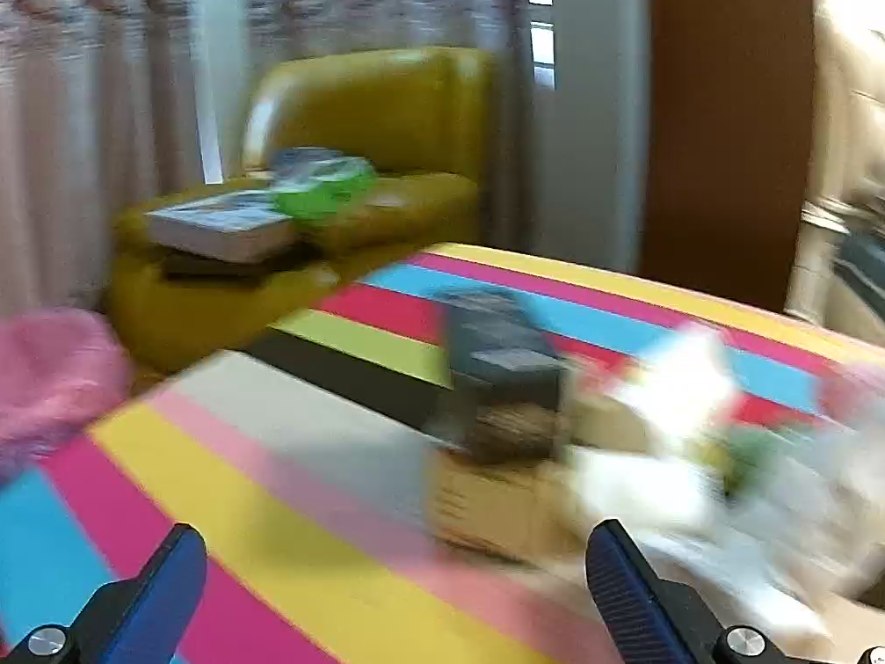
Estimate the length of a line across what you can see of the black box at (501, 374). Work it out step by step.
True span ≈ 3.7 cm
Edge pixels: (449, 376), (563, 373)
Apparent span = √((563 - 449)² + (376 - 373)²) = 114 px
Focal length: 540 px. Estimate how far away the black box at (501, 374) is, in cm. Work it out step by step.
Distance from the camera = focal length · true span / apparent span = 540 · 3.7 / 114 = 17.5 cm
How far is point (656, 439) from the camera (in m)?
0.229
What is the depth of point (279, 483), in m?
0.274
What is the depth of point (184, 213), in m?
1.184
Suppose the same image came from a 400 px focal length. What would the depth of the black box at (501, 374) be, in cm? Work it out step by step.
Distance from the camera = focal length · true span / apparent span = 400 · 3.7 / 114 = 13.0 cm
